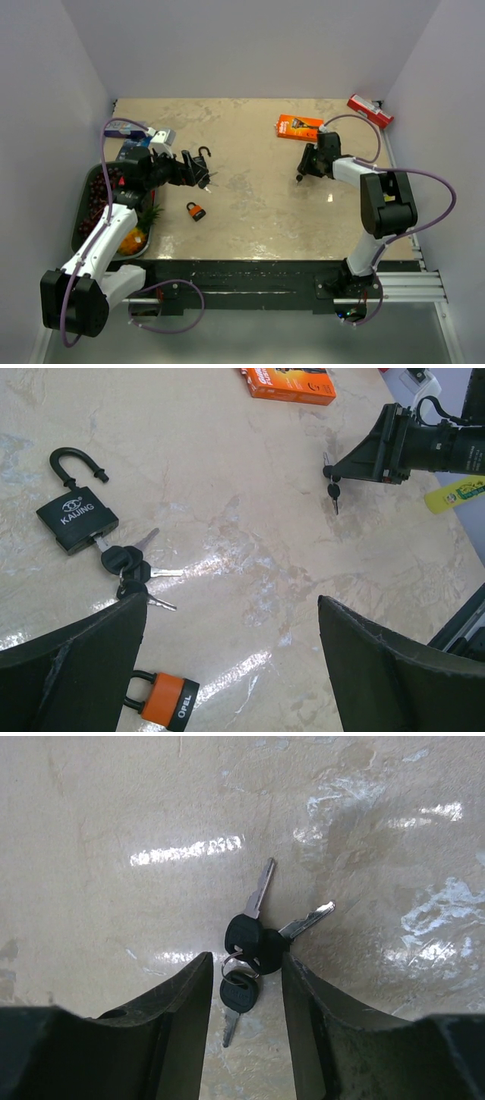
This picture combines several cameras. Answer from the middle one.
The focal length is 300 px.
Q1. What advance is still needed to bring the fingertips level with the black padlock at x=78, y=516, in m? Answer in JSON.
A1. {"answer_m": 0.130}

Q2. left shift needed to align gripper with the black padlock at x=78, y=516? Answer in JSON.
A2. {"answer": true}

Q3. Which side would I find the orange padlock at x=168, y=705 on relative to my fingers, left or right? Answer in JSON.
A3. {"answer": "left"}

